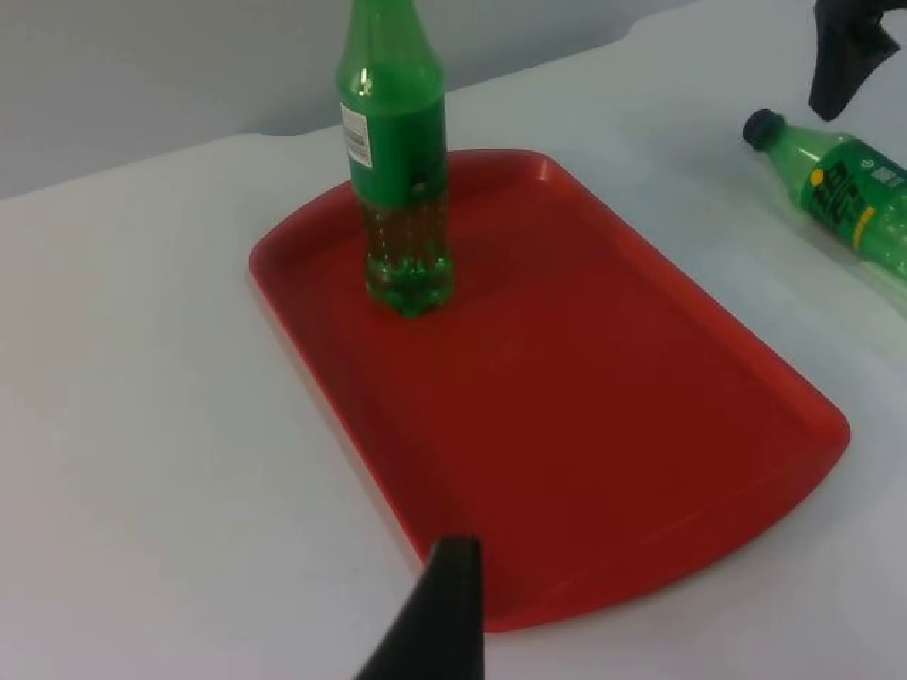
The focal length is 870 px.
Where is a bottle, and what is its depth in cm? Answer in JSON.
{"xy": [391, 71], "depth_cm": 46.3}
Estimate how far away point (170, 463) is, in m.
0.51
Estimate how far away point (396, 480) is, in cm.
49.4
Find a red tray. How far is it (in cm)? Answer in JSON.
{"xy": [584, 417], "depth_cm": 52.7}
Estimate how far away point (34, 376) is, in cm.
56.4
